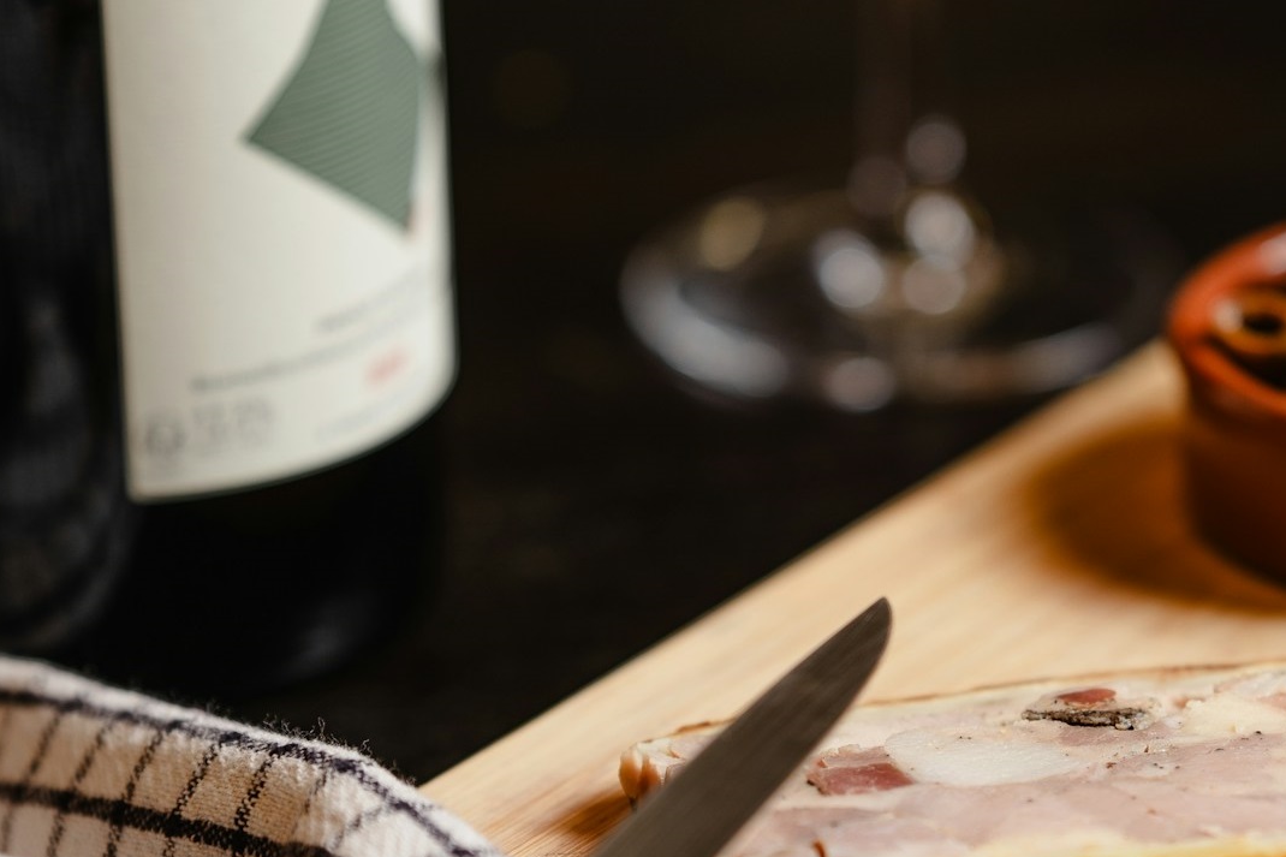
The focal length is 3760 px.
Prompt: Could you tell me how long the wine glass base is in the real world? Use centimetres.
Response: It's about 10.0 cm long.

